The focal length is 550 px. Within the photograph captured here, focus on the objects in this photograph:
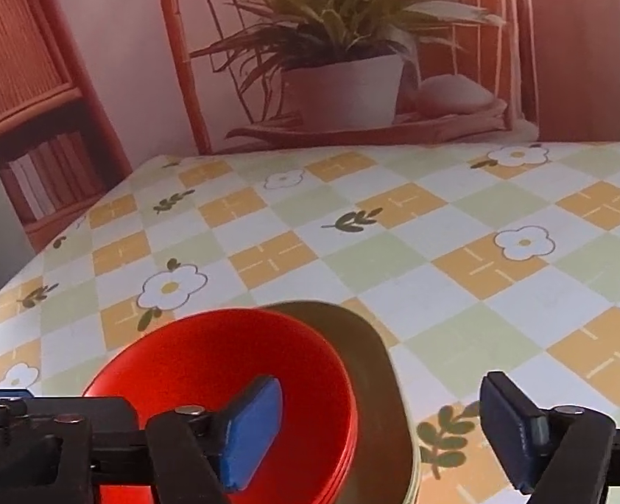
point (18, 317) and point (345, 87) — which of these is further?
point (345, 87)

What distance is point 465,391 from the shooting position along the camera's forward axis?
0.875 feet

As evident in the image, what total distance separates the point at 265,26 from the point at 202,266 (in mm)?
316

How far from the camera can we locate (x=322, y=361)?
0.179 meters

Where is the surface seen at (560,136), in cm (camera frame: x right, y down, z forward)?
(29.4, -13.9, 59.5)

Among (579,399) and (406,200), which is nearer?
(579,399)

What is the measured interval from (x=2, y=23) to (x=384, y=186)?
565 millimetres

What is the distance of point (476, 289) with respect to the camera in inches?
12.97

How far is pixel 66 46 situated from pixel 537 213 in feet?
1.980

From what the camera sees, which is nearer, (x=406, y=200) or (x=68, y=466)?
(x=68, y=466)

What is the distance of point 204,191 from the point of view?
0.558 m

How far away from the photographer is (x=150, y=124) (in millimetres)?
705

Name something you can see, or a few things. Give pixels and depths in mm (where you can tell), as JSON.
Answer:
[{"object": "plates", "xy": [375, 389]}, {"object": "bowls", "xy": [192, 373], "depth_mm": 200}]

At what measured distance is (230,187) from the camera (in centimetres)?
55.3

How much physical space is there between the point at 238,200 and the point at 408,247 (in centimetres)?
19.8

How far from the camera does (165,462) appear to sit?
0.077 meters

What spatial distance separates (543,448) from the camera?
0.279 ft

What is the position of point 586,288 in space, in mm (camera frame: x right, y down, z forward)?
(166, 22, 302)
